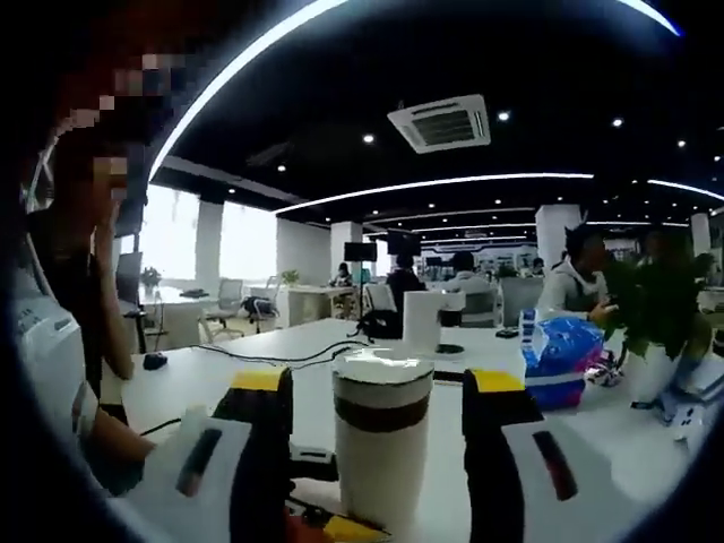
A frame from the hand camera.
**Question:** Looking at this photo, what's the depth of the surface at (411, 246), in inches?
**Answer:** About 134.9 in

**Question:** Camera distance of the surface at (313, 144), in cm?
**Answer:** About 324.1 cm

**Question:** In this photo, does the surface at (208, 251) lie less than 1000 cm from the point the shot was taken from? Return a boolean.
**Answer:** True

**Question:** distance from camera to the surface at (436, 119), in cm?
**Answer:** About 221.1 cm

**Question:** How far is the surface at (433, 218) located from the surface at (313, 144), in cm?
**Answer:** About 353.3 cm

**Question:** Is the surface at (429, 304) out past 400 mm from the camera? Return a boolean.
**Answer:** True

